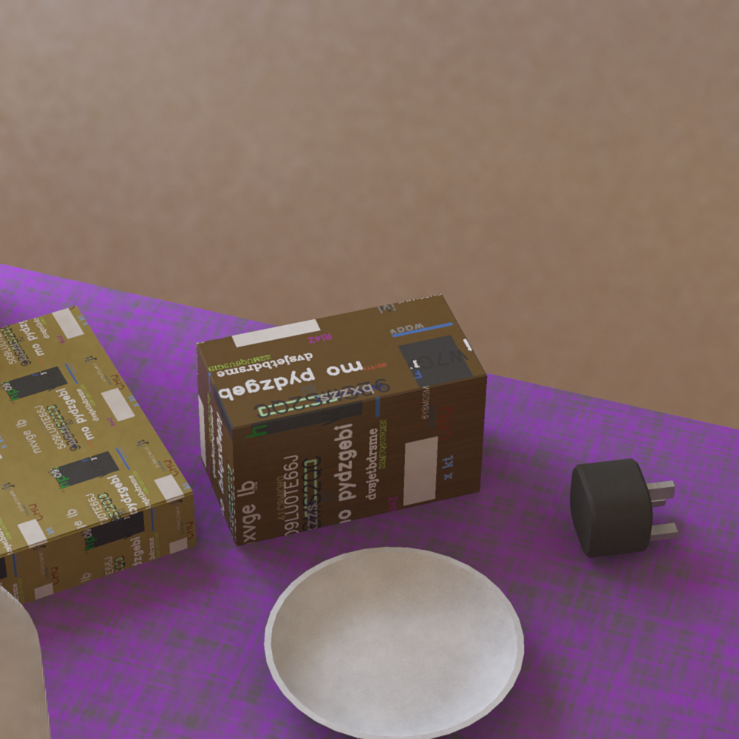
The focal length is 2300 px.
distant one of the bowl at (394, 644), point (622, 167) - point (622, 167)
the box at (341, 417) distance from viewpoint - 107.9 cm
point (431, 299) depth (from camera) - 113.3 cm
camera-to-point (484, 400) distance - 110.3 cm
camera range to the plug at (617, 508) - 108.7 cm
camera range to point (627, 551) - 110.4 cm
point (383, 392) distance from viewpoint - 108.2 cm
